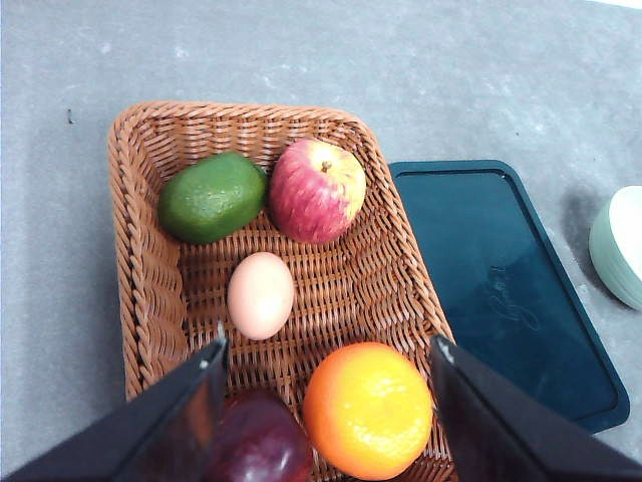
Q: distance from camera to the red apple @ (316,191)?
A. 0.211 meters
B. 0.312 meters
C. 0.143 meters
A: B.
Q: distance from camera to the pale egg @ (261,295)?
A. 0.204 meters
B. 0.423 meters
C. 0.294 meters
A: C.
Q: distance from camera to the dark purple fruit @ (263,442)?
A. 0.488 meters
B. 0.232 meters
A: B.
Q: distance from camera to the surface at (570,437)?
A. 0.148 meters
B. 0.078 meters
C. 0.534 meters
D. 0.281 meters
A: B.
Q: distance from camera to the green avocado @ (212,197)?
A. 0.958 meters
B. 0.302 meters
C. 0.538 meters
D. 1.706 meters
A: B.
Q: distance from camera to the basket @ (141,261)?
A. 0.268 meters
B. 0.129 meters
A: A.
